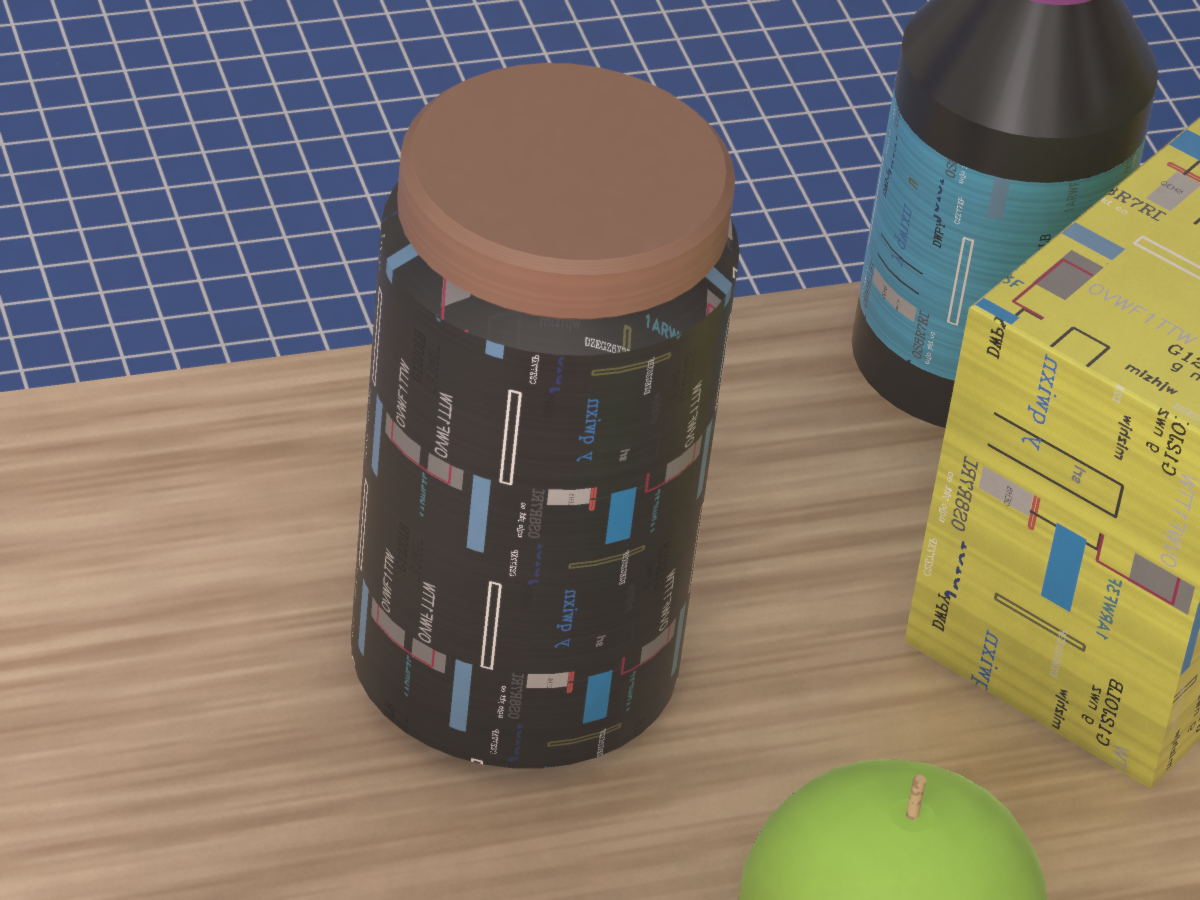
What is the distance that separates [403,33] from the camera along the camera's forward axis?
2.157m

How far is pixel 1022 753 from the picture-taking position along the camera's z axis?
932mm

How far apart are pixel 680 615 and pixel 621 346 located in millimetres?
95

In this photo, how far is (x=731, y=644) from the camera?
949 millimetres

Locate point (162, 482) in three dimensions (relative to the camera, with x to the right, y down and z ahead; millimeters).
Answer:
(-99, 7, 971)

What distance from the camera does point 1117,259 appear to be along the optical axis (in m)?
0.904

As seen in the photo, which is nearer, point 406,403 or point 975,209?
point 406,403

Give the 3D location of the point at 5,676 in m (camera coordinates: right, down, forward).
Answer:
(-0.128, 0.049, 0.922)

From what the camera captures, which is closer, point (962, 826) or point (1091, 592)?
point (962, 826)

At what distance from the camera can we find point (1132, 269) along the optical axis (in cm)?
90.2

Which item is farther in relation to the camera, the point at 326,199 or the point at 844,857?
the point at 326,199

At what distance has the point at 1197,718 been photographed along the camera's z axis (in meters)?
0.930

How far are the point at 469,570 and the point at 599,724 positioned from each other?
0.054 metres

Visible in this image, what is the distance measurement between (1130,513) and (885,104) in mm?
1275

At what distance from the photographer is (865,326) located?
1.014 metres

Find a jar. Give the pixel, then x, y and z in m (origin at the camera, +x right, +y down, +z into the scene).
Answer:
(541, 412), at (-0.011, -0.007, 0.839)

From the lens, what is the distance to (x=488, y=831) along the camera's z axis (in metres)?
0.901

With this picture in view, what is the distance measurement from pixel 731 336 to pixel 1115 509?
0.529 feet
